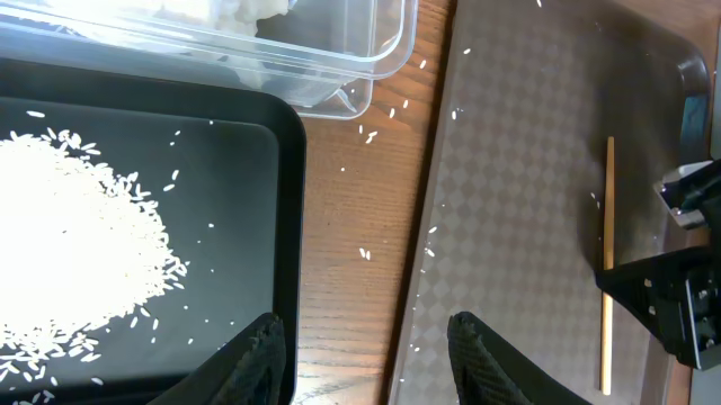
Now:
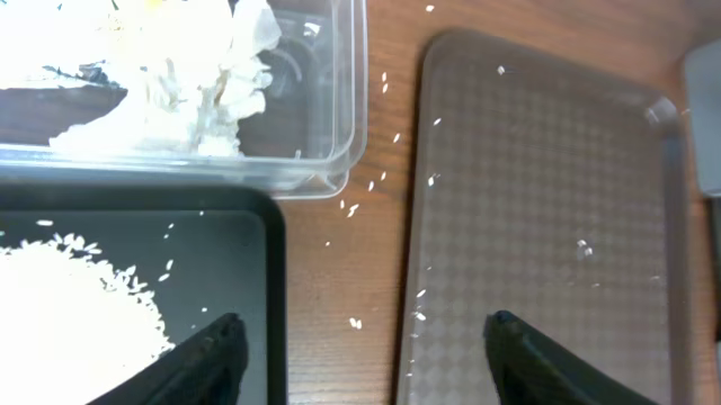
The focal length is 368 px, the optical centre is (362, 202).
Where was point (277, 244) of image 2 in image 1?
[293, 163]
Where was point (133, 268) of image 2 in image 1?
[135, 174]
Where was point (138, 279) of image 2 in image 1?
[140, 187]
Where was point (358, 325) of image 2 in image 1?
[367, 256]
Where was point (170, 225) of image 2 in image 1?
[177, 132]
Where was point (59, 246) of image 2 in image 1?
[53, 142]
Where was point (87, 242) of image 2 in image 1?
[84, 141]
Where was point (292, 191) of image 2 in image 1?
[311, 108]
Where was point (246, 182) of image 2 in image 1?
[264, 89]
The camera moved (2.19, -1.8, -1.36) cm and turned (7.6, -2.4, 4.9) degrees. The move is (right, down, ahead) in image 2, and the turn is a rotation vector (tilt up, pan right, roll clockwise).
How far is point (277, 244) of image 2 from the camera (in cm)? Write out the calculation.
Match in image 1: (293, 163)
Lens distortion: small
Corrected for the turn = (293, 163) rotated by (-7.6, 2.4, -4.9) degrees = (308, 217)
Parallax in x = 308 - 277 = 31 px
Pixels from centre = 308 - 362 = -54 px
Depth = (focal length × move right - pixels from centre × move ahead) / parallax = (368 × 2.19 - (-54) × (-1.36)) / 31 = (805.92 - 73.44) / 31 = 732.48 / 31 = 23.6 cm
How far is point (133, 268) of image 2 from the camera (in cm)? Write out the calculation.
Match in image 1: (135, 174)
Lens distortion: small
Corrected for the turn = (135, 174) rotated by (-7.6, 2.4, -4.9) degrees = (156, 241)
Parallax in y = 241 - 268 = -27 px
Pixels from centre = 241 - 202 = 39 px
Depth = (focal length × move down - pixels from centre × move ahead) / parallax = (368 × (-1.8) - 39 × (-1.36)) / (-27) = (-662.4 - (-53.04)) / (-27) = -609.36 / (-27) = 22.6 cm
